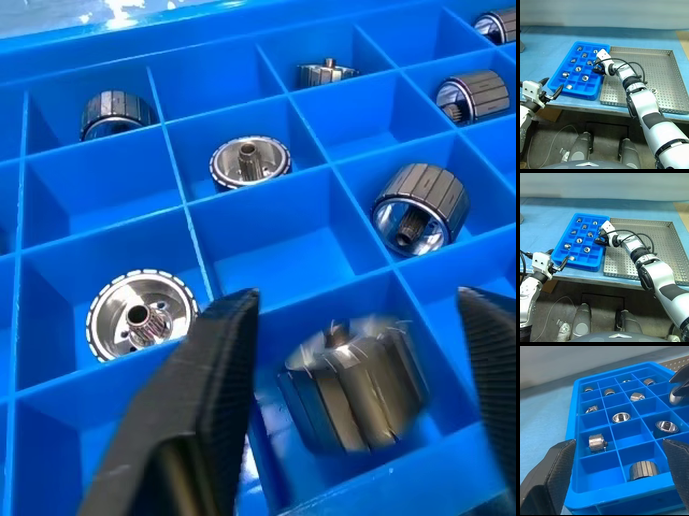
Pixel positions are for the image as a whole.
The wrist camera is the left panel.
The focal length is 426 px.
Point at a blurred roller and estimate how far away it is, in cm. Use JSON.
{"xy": [353, 392], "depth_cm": 10.0}
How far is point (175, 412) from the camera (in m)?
0.062
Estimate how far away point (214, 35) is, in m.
0.198
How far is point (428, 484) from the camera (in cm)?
8.6
